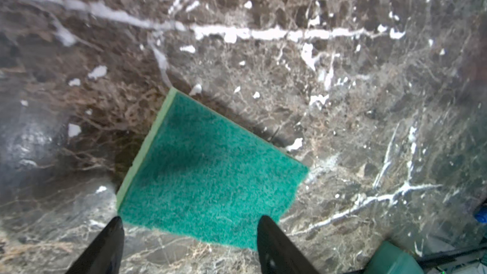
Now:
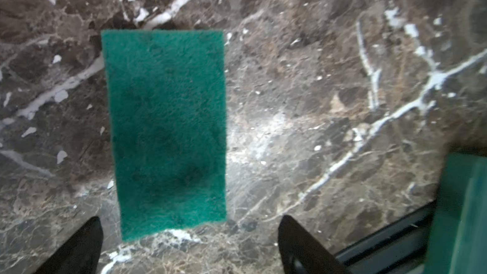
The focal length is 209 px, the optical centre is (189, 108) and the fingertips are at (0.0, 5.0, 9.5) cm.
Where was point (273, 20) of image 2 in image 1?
[369, 88]
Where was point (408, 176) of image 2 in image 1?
[361, 245]
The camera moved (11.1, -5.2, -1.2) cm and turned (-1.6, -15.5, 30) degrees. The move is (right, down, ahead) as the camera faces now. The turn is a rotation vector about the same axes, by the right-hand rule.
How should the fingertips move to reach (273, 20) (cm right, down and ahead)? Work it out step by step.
Same point in image 1: (369, 88)
Lens distortion: small
With the camera's turn undone = (369, 88) rotated by (1.6, 15.5, -30) degrees = (447, -61)
Shift in x = 447 - 273 = 174 px
Pixels from centre = 447 - 189 = 258 px
Depth = (focal length * move right - pixels from centre * move ahead) / shift = (209 * 11.1 - 258 * (-1.2)) / 174 = (2319.9 - (-309.6)) / 174 = 2629.5 / 174 = 15.1 cm
Right of the camera: about 6.1 cm
Down from the camera: about -6.0 cm
From the fingertips = (right, down, depth) - fingertips = (6.1, -6.0, 15.1) - (0.0, 5.0, 9.5) = (6.1, -11.0, 5.6) cm
Would the fingertips close on that exact spot? no
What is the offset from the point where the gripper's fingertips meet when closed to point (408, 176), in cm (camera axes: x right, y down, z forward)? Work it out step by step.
Same point in image 1: (361, 245)
Lens distortion: small
With the camera's turn undone = (361, 245) rotated by (1.6, 15.5, -30) degrees = (554, 128)
Shift in x = 554 - 408 = 146 px
Pixels from centre = 554 - 189 = 365 px
Depth = (focal length * move right - pixels from centre * move ahead) / shift = (209 * 11.1 - 365 * (-1.2)) / 146 = (2319.9 - (-438)) / 146 = 2757.9 / 146 = 18.9 cm
Right of the camera: about 19.8 cm
Down from the camera: about 5.8 cm
From the fingertips = (right, down, depth) - fingertips = (19.8, 5.8, 18.9) - (0.0, 5.0, 9.5) = (19.8, 0.8, 9.4) cm
Would the fingertips close on that exact spot? no
